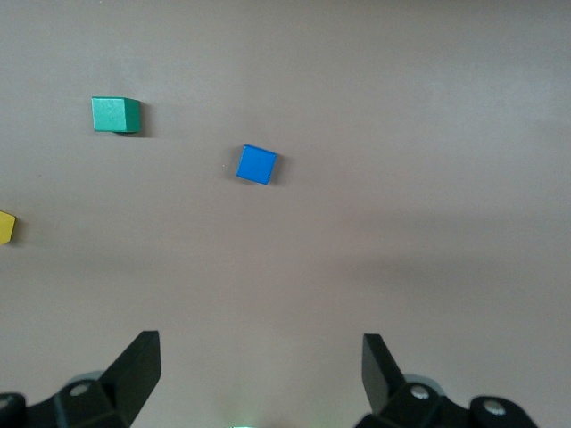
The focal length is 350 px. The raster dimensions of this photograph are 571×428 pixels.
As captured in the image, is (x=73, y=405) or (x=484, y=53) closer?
(x=73, y=405)

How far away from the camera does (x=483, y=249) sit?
23.75 inches

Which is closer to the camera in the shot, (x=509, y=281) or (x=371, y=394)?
(x=371, y=394)

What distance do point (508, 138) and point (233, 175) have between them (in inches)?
17.99

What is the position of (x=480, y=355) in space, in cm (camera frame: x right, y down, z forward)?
(36.6, 26.6, 65.0)

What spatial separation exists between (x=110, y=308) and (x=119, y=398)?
58.5 cm

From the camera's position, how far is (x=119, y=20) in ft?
1.700

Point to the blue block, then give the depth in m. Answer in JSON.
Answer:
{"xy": [258, 165], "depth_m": 0.526}

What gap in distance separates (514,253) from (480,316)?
5.09 inches

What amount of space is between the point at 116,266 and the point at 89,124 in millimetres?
243

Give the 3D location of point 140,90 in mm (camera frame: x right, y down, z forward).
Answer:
(-232, -197, 541)

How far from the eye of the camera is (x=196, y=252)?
60.2 cm

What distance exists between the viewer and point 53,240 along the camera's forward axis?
23.44 inches

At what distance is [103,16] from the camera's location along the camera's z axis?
0.517 meters

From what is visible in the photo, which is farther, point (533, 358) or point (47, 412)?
point (533, 358)

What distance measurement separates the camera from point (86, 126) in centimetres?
55.2

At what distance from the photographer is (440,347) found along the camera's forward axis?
646mm

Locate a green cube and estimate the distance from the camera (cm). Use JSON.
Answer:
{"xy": [115, 113], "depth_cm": 49.9}

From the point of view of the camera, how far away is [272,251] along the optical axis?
0.601m
